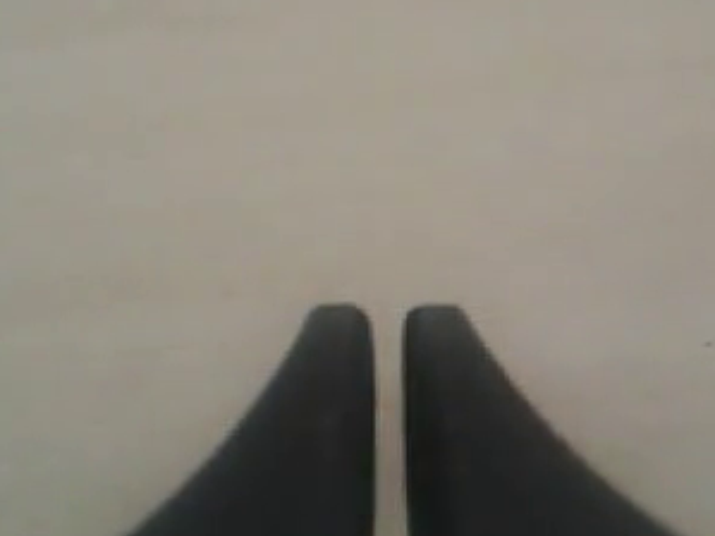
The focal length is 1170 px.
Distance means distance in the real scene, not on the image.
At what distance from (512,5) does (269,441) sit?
0.497m

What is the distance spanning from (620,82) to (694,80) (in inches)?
1.24

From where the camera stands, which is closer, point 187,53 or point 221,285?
point 221,285

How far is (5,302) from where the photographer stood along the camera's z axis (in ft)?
1.372

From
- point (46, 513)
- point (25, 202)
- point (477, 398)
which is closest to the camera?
point (477, 398)

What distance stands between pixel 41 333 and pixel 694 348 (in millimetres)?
214

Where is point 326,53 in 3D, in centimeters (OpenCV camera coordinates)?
(-1.5, -9.9, 53.7)

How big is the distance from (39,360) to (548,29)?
0.910 ft

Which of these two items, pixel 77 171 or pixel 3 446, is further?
pixel 77 171

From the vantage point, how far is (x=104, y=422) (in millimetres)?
372

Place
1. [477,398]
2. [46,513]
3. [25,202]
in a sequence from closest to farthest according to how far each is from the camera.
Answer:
[477,398]
[46,513]
[25,202]

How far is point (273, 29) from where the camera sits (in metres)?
0.557

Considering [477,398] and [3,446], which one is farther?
[3,446]

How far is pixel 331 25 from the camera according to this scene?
1.826 ft

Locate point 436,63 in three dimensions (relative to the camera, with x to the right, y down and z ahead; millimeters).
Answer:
(35, -92, 522)

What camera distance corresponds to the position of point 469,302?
0.399 metres

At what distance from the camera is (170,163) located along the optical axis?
1.562ft

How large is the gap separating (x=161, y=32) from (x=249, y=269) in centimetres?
19.2

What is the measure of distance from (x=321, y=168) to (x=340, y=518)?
39.3 centimetres

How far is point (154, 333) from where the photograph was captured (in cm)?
40.1

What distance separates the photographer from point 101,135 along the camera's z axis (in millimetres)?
497

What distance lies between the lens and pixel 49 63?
54.8 cm

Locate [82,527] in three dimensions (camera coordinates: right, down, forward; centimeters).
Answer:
(-7.6, 7.1, 34.3)
